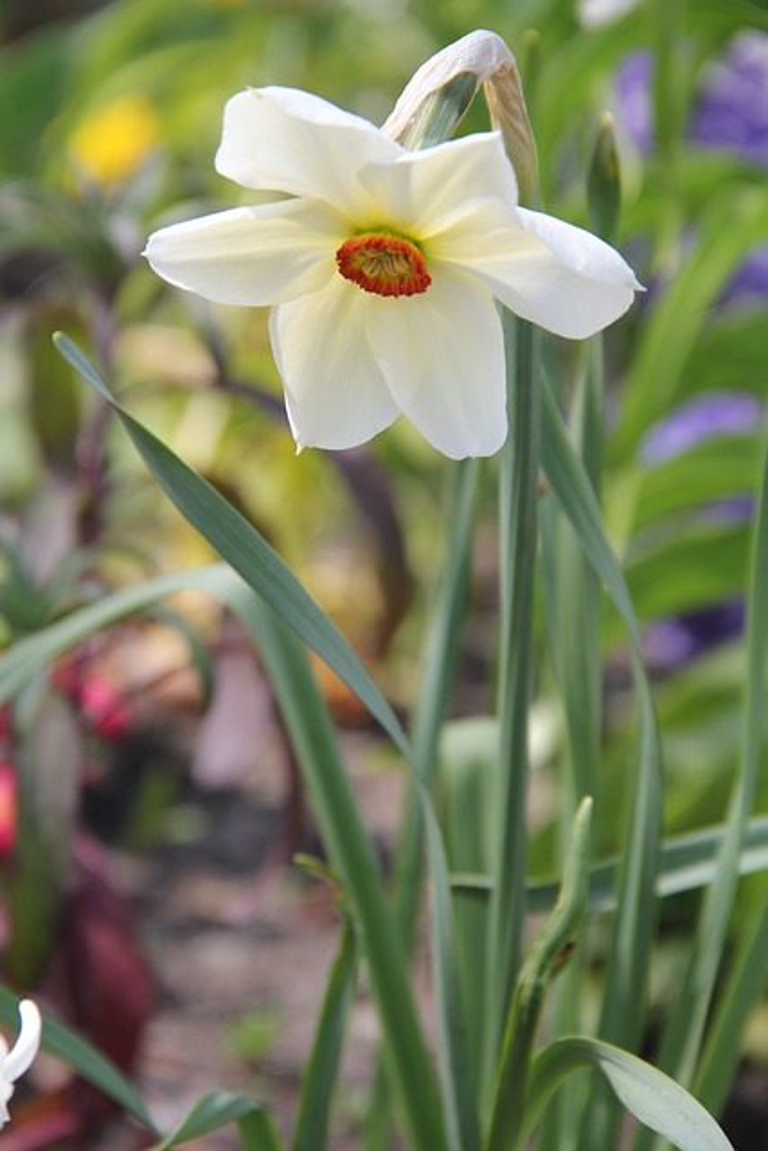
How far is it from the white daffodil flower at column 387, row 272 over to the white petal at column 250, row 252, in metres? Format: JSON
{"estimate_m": 0.020}
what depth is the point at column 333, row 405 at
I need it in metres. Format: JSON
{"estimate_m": 0.365}
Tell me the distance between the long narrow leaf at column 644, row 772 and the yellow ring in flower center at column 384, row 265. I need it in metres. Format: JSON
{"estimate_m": 0.110}
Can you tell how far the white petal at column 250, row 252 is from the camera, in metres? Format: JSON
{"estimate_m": 0.350}
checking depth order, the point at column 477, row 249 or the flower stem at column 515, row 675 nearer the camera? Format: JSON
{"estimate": "point at column 477, row 249"}
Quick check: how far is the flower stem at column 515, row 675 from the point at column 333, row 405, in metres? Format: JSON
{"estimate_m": 0.060}
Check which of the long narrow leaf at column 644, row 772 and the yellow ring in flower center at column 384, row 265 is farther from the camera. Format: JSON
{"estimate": "long narrow leaf"}
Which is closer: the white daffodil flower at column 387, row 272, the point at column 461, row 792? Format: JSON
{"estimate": "white daffodil flower at column 387, row 272"}
